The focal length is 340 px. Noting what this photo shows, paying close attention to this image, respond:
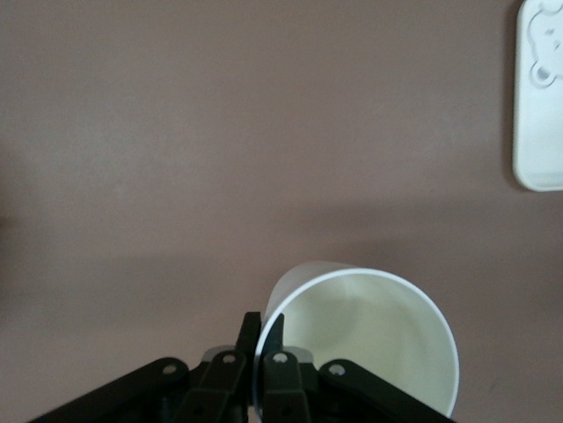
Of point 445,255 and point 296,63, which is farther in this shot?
point 445,255

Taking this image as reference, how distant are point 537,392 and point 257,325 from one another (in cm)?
46.2

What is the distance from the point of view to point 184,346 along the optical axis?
0.375m

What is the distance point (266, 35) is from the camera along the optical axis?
35.3cm

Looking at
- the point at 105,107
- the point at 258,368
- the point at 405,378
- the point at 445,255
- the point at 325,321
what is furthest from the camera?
the point at 445,255

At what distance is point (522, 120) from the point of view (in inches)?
15.17

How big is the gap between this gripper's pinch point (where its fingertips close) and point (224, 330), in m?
0.230

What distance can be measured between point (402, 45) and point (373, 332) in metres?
0.316

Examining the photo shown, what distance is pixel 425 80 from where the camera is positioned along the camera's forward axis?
374 mm

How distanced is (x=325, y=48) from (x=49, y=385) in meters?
0.466

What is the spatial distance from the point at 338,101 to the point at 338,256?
168mm

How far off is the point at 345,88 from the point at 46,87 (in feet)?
1.000

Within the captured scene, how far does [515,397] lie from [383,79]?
1.372 ft

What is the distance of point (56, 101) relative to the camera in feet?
1.113

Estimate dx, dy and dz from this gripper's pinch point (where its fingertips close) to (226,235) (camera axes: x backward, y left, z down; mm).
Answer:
(-204, 52, -40)

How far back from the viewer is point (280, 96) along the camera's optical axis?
0.360 m

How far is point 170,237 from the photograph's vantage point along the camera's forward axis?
363 millimetres

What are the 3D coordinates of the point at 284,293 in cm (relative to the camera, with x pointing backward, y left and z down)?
(-14.7, 0.0, 3.4)

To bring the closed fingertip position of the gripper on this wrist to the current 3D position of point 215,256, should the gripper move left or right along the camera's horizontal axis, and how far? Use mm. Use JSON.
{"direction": "left", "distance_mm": 65}

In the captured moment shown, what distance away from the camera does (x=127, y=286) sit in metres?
0.363

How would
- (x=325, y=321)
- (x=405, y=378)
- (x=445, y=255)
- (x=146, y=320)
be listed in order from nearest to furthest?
1. (x=405, y=378)
2. (x=325, y=321)
3. (x=146, y=320)
4. (x=445, y=255)

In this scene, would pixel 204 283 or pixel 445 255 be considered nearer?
pixel 204 283

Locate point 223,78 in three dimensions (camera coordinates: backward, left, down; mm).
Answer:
(-353, 64, -141)

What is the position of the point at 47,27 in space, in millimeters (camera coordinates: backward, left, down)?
(-332, 233, -184)

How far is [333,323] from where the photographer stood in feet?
0.674

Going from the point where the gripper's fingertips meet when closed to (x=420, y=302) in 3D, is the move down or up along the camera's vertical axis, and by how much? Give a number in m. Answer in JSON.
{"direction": "up", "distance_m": 0.025}
